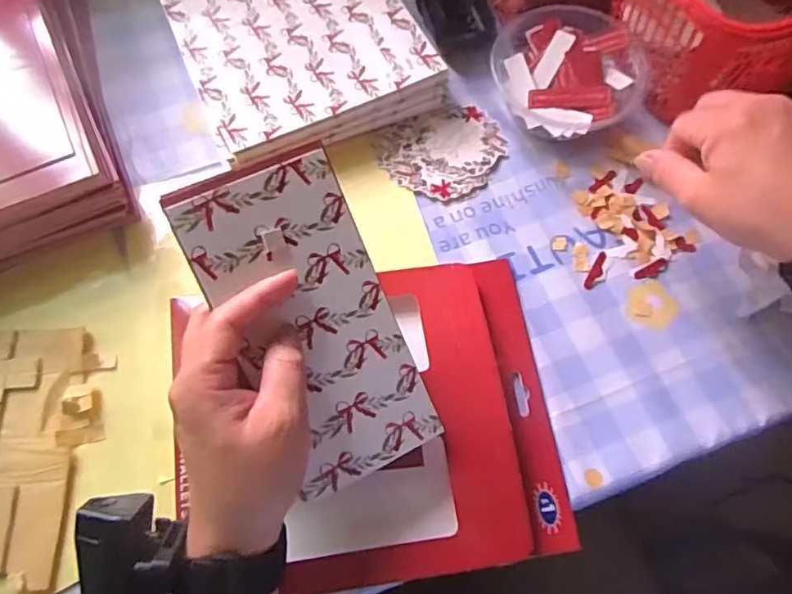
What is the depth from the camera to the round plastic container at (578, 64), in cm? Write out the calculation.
Opposite edges: (491, 72), (647, 72)
Physical span across the line of sight ≈ 12.2 cm
Span in the image = 647 − 491 = 156 px
Focal length ≈ 570 px
Depth = focal length × physical span / span in the image = 570 × 12.2 / 156 = 44.6 cm
